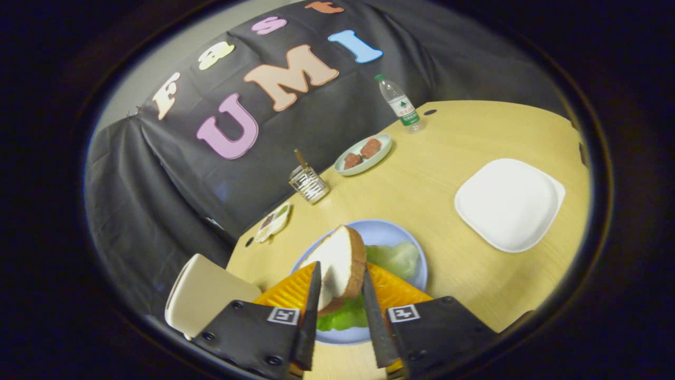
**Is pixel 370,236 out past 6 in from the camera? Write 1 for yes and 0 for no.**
1

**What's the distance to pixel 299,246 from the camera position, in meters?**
0.406 m

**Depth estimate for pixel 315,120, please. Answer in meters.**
0.760 m

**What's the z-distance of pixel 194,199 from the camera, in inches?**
28.2 in

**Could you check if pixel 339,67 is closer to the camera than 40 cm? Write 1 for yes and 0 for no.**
0

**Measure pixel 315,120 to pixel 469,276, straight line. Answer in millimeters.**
865 mm

